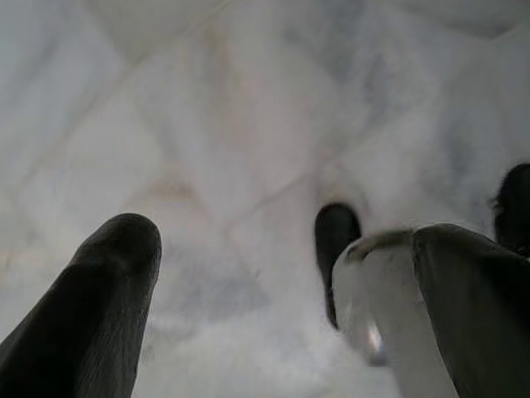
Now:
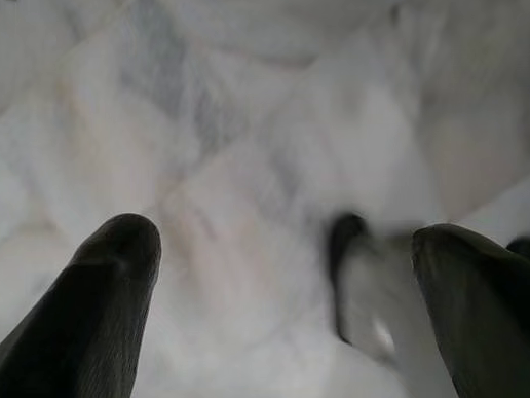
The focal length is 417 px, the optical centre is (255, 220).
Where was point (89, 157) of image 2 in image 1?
[239, 118]
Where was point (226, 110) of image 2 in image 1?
[401, 77]
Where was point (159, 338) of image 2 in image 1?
[296, 318]
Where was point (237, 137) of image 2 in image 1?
[410, 107]
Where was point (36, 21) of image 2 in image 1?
out of view
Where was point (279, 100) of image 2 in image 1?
[461, 70]
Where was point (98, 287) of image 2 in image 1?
on the gripper
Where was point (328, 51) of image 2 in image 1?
[522, 21]
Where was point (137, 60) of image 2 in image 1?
[306, 13]
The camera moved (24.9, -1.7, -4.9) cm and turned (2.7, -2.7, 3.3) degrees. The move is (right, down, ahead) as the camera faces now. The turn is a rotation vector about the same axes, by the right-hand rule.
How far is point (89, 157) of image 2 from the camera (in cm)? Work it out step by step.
In image 1: (239, 118)
Lens distortion: small
Without the rotation = (239, 118) rotated by (-2.7, 2.7, -3.3) degrees = (253, 139)
Disparity in x = 253 - 89 = 164 px
Pixels from centre = 253 - 255 = -2 px
Depth = (focal length × move right - pixels from centre × move ahead) / disparity = (417 × 24.9 - (-2) × (-4.9)) / 164 = (10383.3 - 9.8) / 164 = 10373.5 / 164 = 63.3 cm
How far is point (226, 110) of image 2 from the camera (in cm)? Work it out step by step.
In image 1: (401, 77)
Lens distortion: small
Without the rotation = (401, 77) rotated by (-2.7, 2.7, -3.3) degrees = (413, 88)
Disparity in x = 413 - 226 = 187 px
Pixels from centre = 413 - 255 = 158 px
Depth = (focal length × move right - pixels from centre × move ahead) / disparity = (417 × 24.9 - 158 × (-4.9)) / 187 = (10383.3 - (-774.2)) / 187 = 11157.5 / 187 = 59.7 cm
